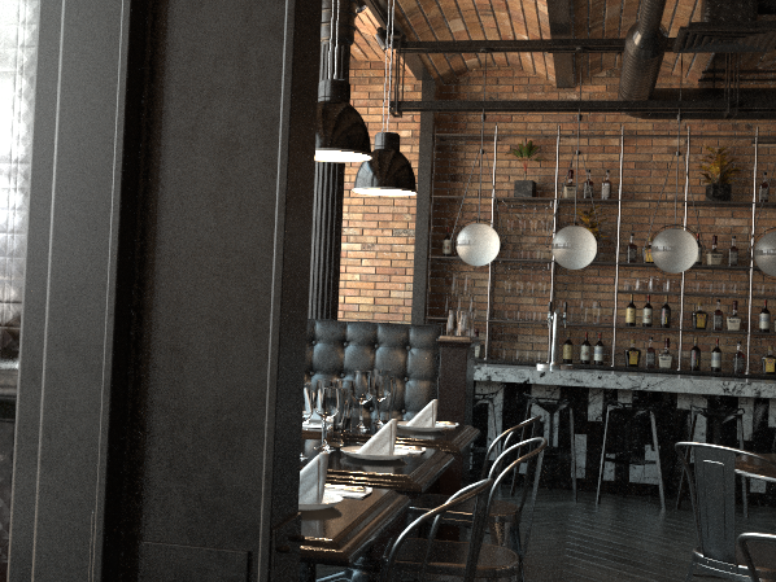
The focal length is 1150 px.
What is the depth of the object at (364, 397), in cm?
489.3
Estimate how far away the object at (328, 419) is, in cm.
406.2
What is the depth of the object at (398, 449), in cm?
415.7
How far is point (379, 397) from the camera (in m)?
5.09
